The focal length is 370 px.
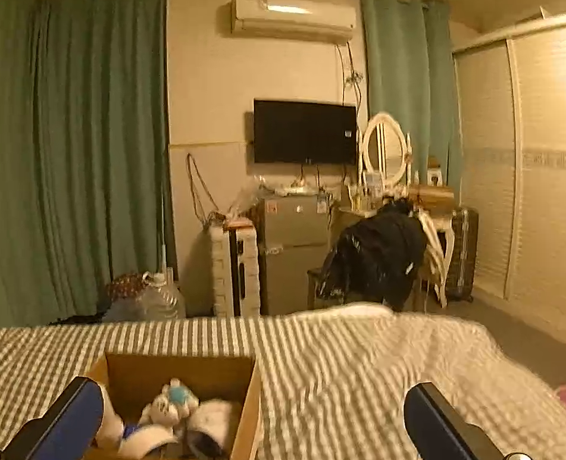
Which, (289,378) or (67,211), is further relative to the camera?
(67,211)

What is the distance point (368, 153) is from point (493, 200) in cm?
102.8

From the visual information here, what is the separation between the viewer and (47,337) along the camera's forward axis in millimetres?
612

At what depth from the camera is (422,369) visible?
55.4 centimetres

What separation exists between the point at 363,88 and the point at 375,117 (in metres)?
0.26

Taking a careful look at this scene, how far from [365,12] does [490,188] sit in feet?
5.38

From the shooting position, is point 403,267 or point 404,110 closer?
point 403,267

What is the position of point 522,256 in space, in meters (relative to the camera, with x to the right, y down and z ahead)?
(1.680, 0.126, 2.169)

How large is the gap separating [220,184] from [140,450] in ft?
7.14

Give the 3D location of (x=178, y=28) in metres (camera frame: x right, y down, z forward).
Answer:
(-0.688, -1.429, 2.212)

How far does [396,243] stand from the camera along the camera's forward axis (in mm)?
1457

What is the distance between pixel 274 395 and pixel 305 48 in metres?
2.48

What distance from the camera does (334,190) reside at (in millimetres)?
2562

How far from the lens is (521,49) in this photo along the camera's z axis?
192.8 cm

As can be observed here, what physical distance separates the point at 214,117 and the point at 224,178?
0.42 m

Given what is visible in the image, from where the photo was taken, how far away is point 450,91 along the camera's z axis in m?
2.68

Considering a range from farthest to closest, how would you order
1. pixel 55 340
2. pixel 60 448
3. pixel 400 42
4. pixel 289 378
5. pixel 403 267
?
1. pixel 400 42
2. pixel 403 267
3. pixel 55 340
4. pixel 289 378
5. pixel 60 448

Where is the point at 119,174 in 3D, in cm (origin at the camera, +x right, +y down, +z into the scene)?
(-109.2, -40.2, 229.4)

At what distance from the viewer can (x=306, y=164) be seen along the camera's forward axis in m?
2.49

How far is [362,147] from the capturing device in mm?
2548

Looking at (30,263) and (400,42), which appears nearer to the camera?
(30,263)

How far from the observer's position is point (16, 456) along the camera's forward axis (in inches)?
2.11

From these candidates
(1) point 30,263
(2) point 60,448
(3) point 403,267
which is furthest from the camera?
(1) point 30,263
